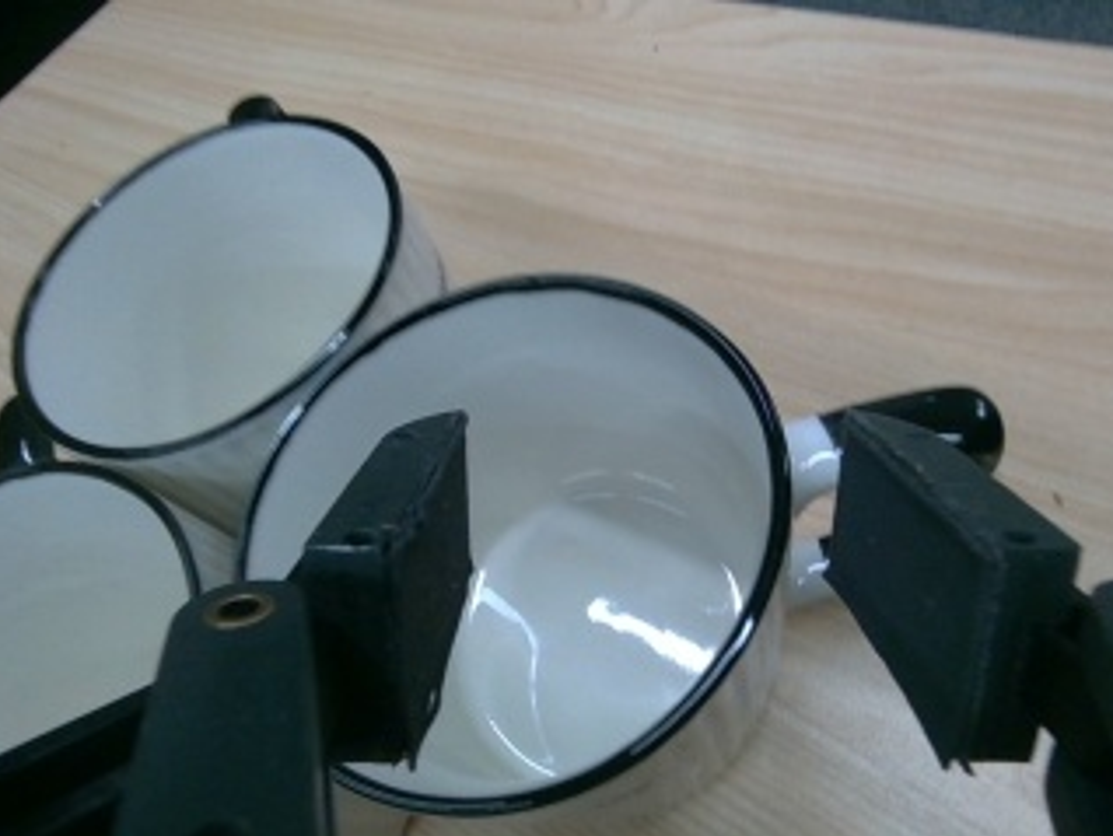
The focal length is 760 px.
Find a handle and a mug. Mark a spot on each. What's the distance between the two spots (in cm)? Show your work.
Handle: at (953, 411), depth ≈ 11.7 cm
Mug: at (250, 257), depth ≈ 17.9 cm
Gap in the image plane ≈ 14.1 cm
Depth gap = 17.9 - 11.7 = 6.2 cm
Total distance = sqrt(gap in the image plane^2 + depth gap^2) = sqrt(14.1^2 + 6.2^2) = 15.4 cm
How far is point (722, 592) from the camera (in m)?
0.189
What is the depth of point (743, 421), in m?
0.117
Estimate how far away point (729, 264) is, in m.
0.248
